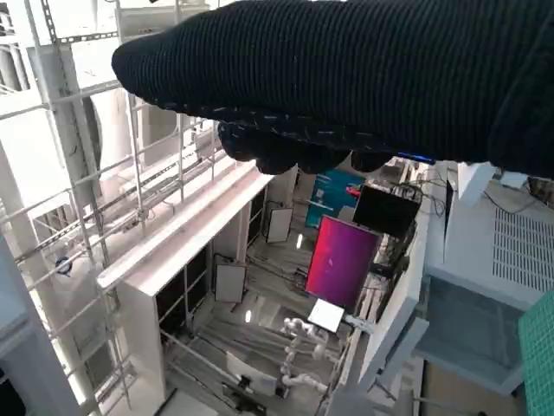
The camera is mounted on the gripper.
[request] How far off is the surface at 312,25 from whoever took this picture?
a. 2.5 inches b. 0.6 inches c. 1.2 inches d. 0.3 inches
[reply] a.
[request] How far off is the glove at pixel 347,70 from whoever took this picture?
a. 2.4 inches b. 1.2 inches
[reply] a.
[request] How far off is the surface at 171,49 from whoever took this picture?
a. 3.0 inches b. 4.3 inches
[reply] a.
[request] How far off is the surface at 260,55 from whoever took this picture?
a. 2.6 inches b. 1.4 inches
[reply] a.
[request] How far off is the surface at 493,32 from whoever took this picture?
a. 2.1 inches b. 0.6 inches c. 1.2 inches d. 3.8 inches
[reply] a.
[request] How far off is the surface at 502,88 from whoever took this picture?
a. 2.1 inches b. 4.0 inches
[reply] a.
